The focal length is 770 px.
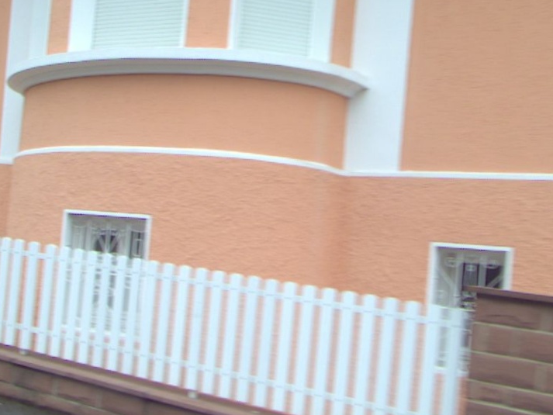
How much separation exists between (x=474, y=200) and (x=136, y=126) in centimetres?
293

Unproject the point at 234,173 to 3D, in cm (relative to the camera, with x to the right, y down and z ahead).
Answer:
(-35, -27, 642)

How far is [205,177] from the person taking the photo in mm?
6438

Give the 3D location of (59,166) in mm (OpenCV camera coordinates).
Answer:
(-2009, -361, 7055)

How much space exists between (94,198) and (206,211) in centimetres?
108

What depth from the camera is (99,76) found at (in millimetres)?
6883

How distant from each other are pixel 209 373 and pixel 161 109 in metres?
2.21

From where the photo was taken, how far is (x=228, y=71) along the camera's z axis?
649cm

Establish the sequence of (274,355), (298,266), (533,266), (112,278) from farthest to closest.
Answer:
(298,266), (533,266), (112,278), (274,355)

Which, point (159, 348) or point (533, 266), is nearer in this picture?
point (159, 348)

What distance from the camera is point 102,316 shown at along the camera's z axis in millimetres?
5502

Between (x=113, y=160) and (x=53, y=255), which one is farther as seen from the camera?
(x=113, y=160)

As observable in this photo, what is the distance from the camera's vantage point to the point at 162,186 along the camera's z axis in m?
6.52

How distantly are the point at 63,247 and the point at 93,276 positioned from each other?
1.43 m

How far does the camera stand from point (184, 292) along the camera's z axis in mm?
5235

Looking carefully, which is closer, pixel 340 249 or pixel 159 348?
pixel 159 348

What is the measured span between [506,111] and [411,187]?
0.95m

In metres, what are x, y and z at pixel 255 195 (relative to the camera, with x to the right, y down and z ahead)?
(-0.18, -0.09, 6.42)

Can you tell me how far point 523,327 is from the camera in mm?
4173

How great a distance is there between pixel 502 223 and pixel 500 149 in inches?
23.3

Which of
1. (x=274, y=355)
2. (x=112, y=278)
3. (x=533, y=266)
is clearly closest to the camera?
(x=274, y=355)

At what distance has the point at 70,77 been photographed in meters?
7.08

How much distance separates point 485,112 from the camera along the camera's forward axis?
640cm
